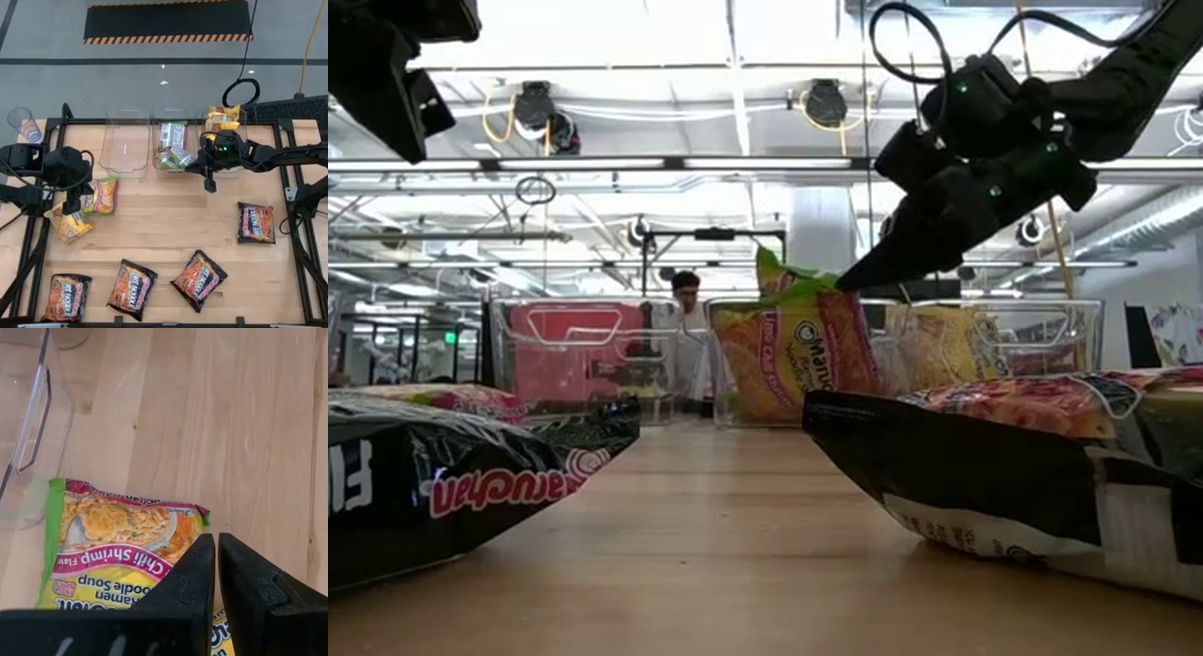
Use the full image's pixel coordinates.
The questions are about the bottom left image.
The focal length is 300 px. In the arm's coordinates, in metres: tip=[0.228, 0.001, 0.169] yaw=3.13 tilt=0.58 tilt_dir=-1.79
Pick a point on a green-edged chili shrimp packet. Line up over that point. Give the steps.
Green-edged chili shrimp packet: pixel (117, 547)
Going straight down, the gripper lands at: (179, 554)
Error right in the image: about -0.053 m
Error up in the image: about 0.004 m
Image right, in the arm's axes = (cos(yaw), sin(yaw)) = (cos(3.13), sin(3.13)) = (-1.000, 0.012)
Image up, in the arm's axes = (-sin(yaw), cos(yaw)) = (-0.012, -1.000)
Move = error right * image right + error up * image up = -0.053 * (-1.000, 0.012) + 0.004 * (-0.012, -1.000) = (0.053, -0.005) m
Goal = tip + move = (0.228, 0.001) + (0.053, -0.005) = (0.281, -0.004) m
Length of the move = sqrt(0.053^2 + (-0.005)^2) = 0.053 m
Lined up to begin with (within 0.02 m)? 0.053 >= 0.02, so no
